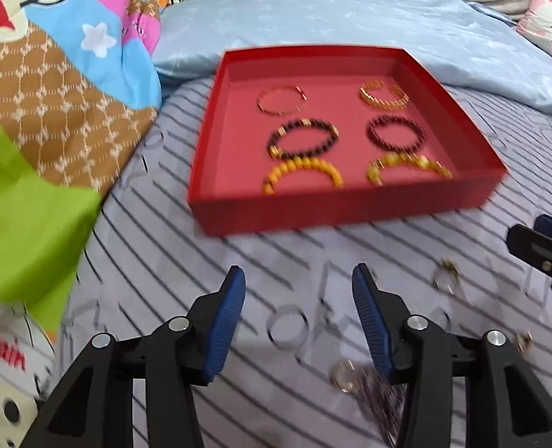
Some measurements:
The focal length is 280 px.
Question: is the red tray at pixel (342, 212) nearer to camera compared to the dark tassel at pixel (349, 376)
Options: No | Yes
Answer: No

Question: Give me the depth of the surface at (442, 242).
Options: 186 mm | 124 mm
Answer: 186 mm

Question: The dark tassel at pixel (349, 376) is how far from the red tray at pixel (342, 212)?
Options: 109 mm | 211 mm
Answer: 109 mm

